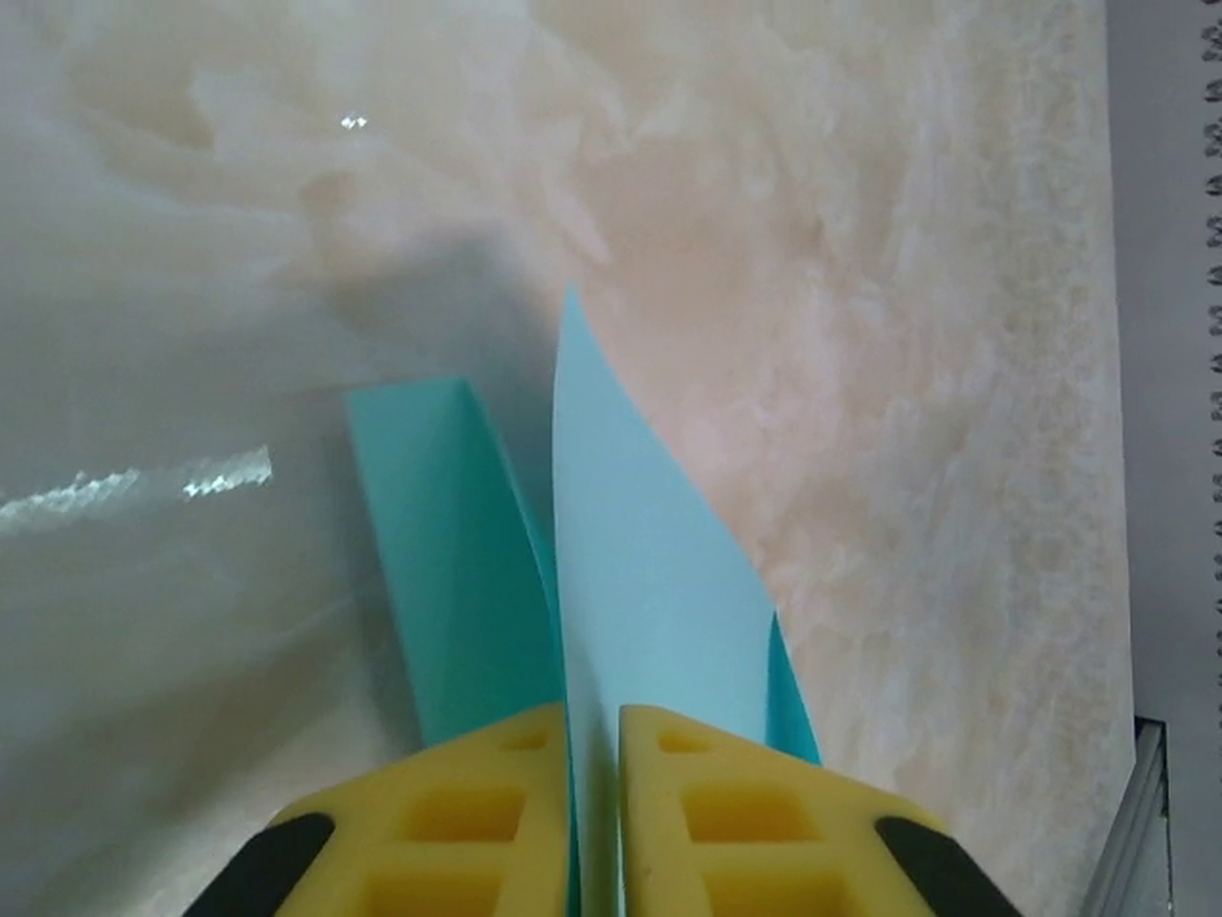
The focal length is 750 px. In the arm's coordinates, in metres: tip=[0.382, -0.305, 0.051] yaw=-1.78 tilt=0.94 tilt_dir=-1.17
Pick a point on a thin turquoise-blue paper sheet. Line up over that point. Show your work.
Thin turquoise-blue paper sheet: at (468, 616)
Where the gripper would land: (445, 690)
Gap right in the image: about 0.004 m
Gap up in the image: about 0.010 m
Image right, in the arm's axes = (cos(yaw), sin(yaw)) = (cos(-1.78), sin(-1.78)) = (-0.208, -0.978)
Image up, in the arm's axes = (-sin(yaw), cos(yaw)) = (0.978, -0.208)
Move = gap right * image right + gap up * image up = 0.004 * (-0.208, -0.978) + 0.010 * (0.978, -0.208) = (0.009, -0.006) m
Goal = tip + move = (0.382, -0.305) + (0.009, -0.006) = (0.391, -0.311) m
Distance to move = sqrt(0.009^2 + (-0.006)^2) = 0.011 m
Lined up already (within 0.02 m)? 0.011 < 0.02, so yes
